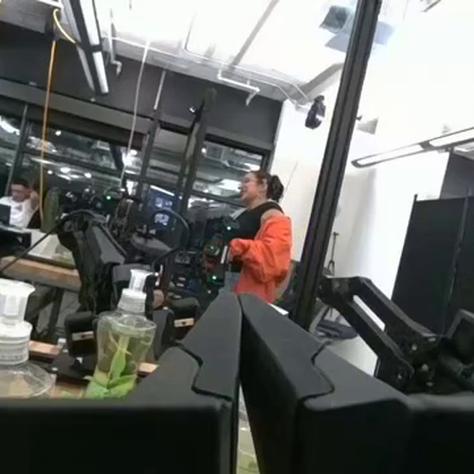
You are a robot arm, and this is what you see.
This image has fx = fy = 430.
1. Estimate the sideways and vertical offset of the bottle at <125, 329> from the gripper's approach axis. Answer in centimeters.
Left: 8.8 cm / down: 18.1 cm.
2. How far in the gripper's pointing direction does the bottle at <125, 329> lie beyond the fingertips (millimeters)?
~286 mm.
